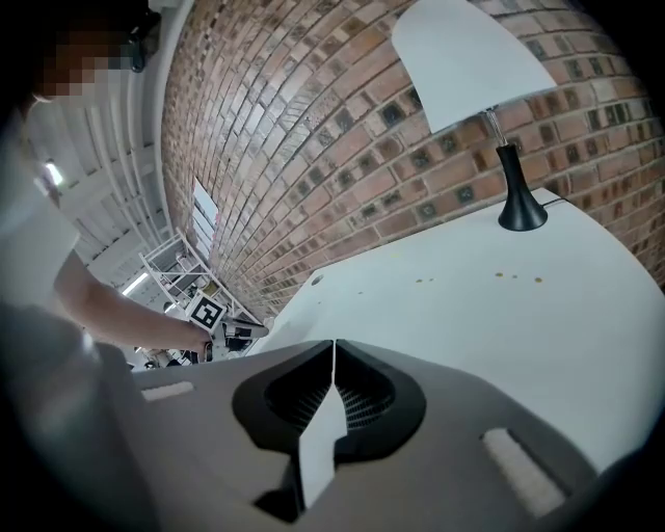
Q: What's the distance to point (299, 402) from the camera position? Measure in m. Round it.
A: 0.07 meters.
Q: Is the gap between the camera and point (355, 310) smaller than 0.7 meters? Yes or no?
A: Yes.
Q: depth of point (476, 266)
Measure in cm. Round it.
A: 20 centimeters.
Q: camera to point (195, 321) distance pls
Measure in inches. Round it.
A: 10 inches.
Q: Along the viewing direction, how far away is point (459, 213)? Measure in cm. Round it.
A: 32 centimeters.
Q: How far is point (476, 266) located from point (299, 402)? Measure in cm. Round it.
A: 28 centimeters.
